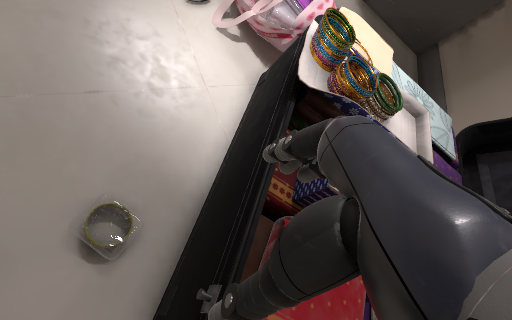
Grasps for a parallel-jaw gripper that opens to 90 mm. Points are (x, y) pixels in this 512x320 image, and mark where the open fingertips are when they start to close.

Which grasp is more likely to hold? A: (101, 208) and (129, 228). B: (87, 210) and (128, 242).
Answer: B

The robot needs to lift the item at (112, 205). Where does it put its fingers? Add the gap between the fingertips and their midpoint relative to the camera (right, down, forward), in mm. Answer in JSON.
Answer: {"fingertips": [[81, 211], [132, 242]], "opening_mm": 84, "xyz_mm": [-220, 100, 421]}

